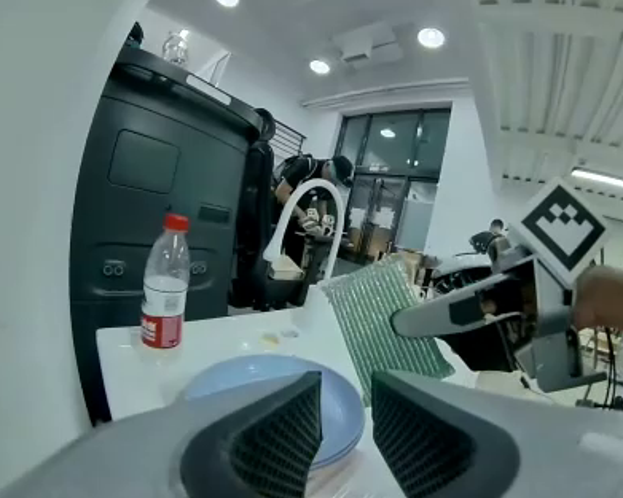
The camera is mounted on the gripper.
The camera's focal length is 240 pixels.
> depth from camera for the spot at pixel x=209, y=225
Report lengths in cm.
Approximately 69.6 cm
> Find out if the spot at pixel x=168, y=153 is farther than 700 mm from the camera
No
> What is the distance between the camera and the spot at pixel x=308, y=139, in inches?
Approximately 299.0 in
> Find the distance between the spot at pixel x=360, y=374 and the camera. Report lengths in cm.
Approximately 19.1 cm
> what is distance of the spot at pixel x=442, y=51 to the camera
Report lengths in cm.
Approximately 366.7 cm
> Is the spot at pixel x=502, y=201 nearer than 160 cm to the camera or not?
No
